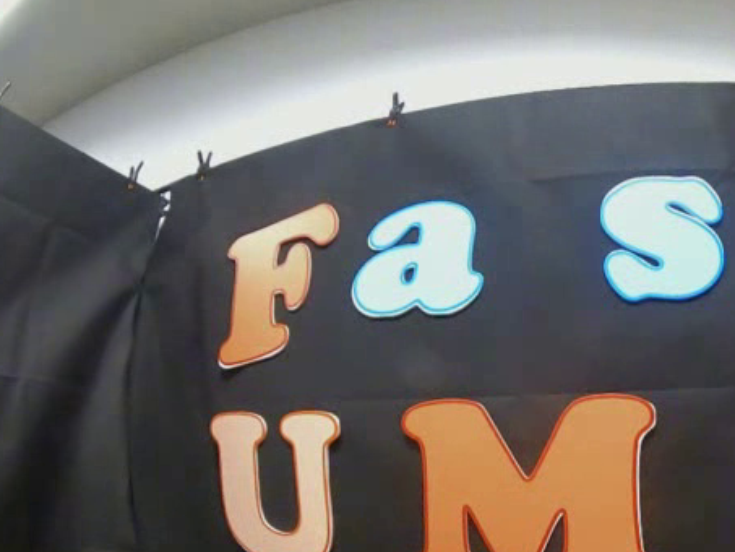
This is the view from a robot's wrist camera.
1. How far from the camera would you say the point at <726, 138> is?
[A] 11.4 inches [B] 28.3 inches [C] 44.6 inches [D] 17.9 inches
[B]
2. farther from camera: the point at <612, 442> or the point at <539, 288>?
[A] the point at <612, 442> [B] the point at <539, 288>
[B]
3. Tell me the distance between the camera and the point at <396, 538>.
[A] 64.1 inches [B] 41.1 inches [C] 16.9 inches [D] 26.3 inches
[D]
